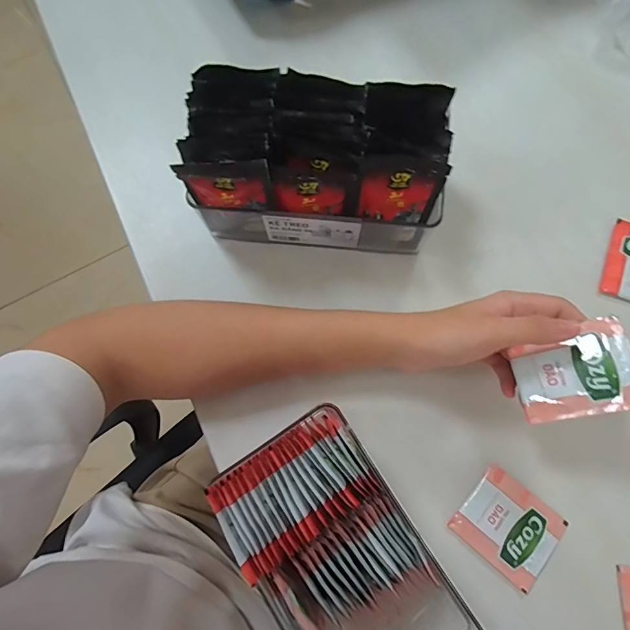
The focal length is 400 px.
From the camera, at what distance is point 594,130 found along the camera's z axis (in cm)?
40.9

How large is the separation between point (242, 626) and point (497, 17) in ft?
2.201

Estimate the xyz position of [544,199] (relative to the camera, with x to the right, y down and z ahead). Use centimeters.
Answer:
(22.6, -11.4, 39.2)

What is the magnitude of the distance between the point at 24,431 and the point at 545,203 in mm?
464

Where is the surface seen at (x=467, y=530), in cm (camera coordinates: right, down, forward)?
(12.4, 17.5, 32.5)

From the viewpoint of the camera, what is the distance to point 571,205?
390 mm

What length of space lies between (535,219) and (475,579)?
1.061 ft

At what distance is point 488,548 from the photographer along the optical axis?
321 mm

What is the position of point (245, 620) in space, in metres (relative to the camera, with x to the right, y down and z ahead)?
(-0.065, 0.287, 0.375)

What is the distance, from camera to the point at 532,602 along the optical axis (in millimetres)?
313

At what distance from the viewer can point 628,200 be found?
0.388 metres

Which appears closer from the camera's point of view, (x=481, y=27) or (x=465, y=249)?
(x=465, y=249)

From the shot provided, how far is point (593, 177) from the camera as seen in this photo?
39.6cm

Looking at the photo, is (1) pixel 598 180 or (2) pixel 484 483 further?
(1) pixel 598 180

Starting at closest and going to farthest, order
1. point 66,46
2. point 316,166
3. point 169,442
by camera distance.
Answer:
point 316,166 < point 66,46 < point 169,442

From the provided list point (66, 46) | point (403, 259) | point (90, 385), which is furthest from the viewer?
point (66, 46)

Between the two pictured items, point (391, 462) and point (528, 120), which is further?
point (528, 120)

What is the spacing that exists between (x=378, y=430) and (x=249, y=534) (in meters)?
0.133

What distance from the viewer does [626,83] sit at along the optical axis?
16.67 inches

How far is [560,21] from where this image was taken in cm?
43.3

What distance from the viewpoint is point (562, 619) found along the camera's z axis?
310 millimetres

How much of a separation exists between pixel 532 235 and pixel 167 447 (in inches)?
22.93

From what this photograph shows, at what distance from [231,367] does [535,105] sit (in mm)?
405
